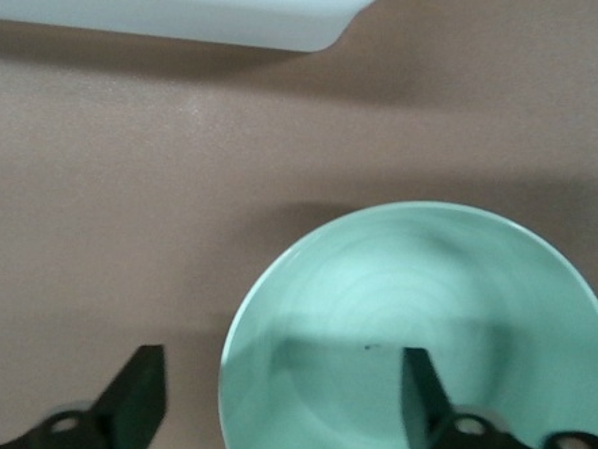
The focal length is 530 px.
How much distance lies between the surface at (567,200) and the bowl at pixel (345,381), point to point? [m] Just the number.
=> 0.109
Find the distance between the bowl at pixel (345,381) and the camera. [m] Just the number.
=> 0.205
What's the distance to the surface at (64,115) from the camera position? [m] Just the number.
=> 0.195
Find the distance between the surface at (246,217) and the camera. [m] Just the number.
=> 0.199
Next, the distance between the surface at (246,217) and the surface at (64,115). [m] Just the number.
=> 0.077
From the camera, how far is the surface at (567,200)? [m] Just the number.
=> 0.193
